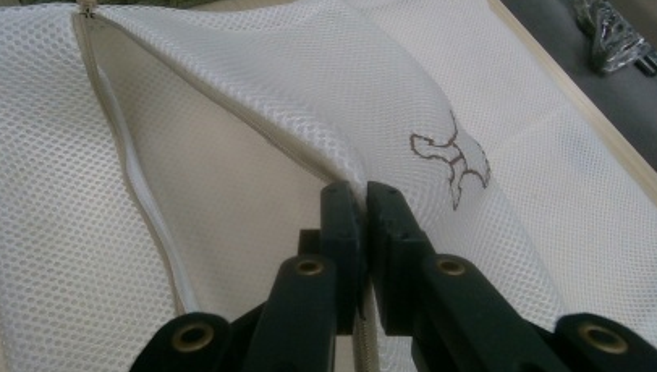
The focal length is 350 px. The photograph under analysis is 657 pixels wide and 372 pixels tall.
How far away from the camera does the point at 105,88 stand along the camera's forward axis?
0.22 meters

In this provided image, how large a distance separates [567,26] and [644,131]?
1.630ft

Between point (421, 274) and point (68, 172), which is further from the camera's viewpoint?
point (68, 172)

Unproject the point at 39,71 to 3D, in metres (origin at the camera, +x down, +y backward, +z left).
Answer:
(-0.069, -0.209, 0.175)

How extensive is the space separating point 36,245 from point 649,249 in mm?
447

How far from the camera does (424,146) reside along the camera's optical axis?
0.24 metres

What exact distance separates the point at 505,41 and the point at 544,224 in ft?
0.64

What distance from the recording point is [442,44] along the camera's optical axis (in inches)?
13.12

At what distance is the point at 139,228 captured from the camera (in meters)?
0.20

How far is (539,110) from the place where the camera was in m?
0.33

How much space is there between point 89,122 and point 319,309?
22.0cm

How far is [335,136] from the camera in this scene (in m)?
0.13

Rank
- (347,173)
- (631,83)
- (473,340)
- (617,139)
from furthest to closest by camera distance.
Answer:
(631,83) > (617,139) > (347,173) > (473,340)

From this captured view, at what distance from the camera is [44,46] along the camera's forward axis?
210 mm

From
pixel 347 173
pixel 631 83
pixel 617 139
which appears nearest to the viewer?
pixel 347 173

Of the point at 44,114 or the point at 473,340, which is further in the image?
the point at 44,114

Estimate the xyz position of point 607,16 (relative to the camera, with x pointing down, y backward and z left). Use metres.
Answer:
(-0.617, -1.284, -1.017)

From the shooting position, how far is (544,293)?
0.735 feet

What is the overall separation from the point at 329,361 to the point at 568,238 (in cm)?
30.7

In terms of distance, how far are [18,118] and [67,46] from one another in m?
0.05

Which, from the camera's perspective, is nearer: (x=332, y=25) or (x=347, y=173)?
(x=347, y=173)

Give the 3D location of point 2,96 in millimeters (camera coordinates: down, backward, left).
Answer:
(-53, -202, 191)

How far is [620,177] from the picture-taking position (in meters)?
0.33
